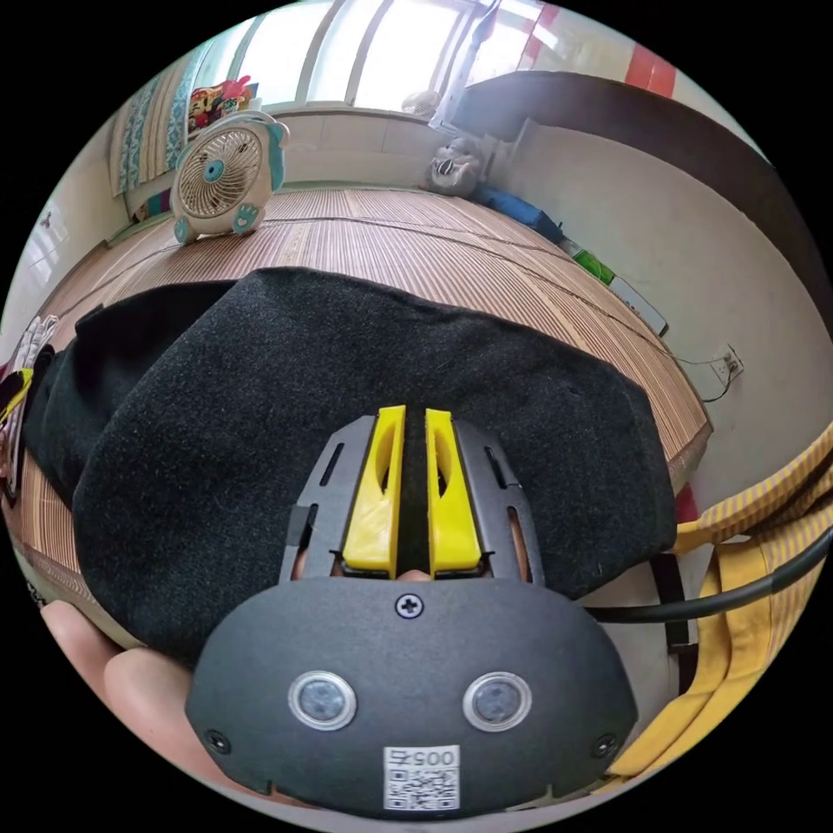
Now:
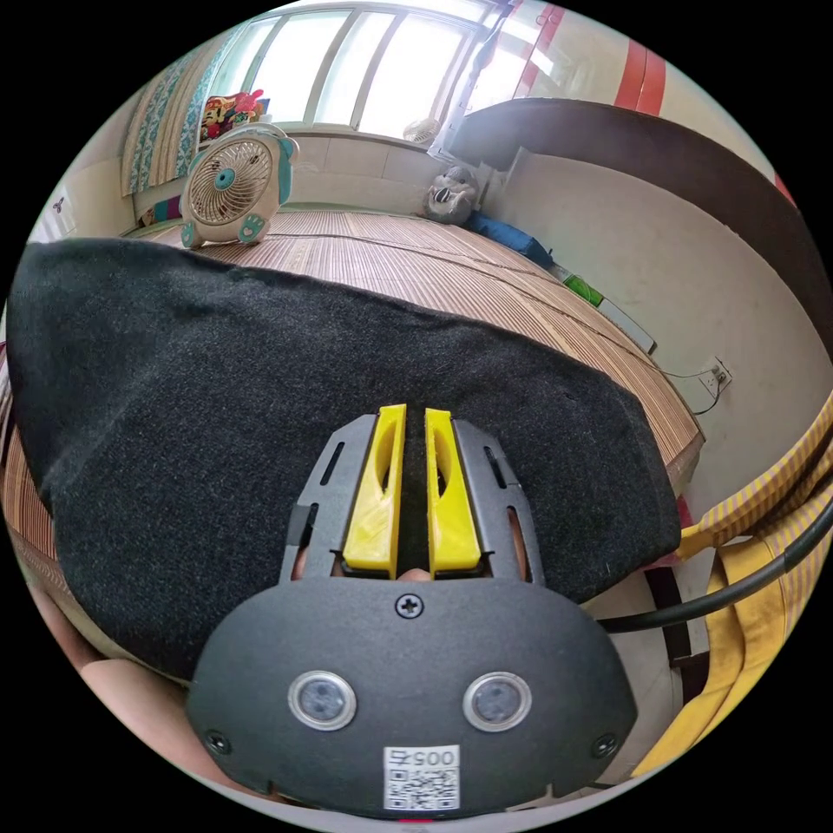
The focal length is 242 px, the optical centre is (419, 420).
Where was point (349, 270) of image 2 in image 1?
[347, 257]
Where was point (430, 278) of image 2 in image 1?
[432, 261]
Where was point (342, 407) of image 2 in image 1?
[340, 411]
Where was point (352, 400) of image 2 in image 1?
[351, 403]
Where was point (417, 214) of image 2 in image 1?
[420, 187]
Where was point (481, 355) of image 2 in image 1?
[483, 350]
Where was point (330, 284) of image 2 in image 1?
[328, 274]
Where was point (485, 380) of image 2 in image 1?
[485, 378]
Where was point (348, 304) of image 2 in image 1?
[346, 295]
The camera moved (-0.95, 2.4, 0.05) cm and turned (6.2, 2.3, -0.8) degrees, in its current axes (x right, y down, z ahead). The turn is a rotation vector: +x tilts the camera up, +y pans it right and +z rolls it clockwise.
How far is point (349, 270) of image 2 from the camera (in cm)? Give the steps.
Match in image 1: (347, 257)
Lens distortion: too large to triangulate
Estimated depth ≈ 35.5 cm
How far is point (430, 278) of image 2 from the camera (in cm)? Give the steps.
Match in image 1: (432, 261)
Lens distortion: too large to triangulate
Estimated depth ≈ 40.0 cm
